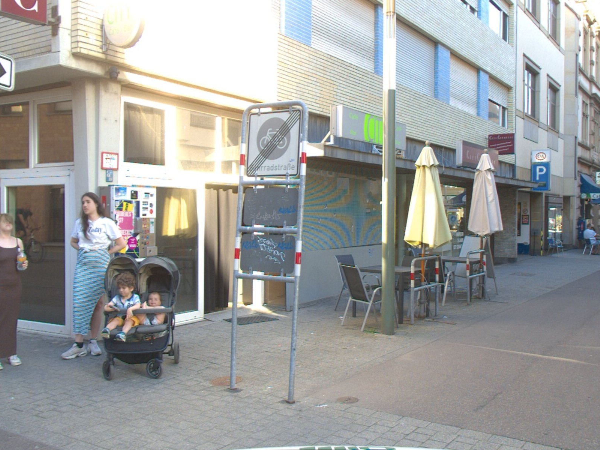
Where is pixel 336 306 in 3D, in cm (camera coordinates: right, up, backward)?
(64, -136, -1061)

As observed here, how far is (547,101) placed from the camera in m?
25.7

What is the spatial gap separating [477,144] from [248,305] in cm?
1055

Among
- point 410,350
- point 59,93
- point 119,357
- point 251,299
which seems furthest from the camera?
point 251,299

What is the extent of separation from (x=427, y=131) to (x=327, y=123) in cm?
452

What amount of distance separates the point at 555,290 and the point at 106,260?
10264mm

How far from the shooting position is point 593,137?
35692mm

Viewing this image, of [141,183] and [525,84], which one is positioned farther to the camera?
[525,84]

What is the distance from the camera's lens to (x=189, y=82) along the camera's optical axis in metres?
8.20

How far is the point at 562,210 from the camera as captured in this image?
28.5 meters

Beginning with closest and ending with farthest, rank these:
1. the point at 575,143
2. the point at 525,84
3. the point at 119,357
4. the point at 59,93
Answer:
the point at 119,357, the point at 59,93, the point at 525,84, the point at 575,143

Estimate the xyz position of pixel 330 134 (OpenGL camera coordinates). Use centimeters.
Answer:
(51, 144, -1008)

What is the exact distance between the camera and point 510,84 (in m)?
20.7

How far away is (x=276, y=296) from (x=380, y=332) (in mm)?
2324

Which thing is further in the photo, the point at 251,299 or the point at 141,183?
the point at 251,299

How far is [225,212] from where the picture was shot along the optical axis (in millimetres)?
9761

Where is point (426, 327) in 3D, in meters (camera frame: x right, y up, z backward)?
(1.84, -1.42, -8.77)

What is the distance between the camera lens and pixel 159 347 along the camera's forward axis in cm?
604

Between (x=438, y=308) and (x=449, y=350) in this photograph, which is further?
(x=438, y=308)

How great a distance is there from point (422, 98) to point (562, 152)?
55.5 feet

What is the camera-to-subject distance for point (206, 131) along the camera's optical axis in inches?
1042

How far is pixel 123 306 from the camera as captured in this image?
241 inches

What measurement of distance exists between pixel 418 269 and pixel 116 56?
489cm
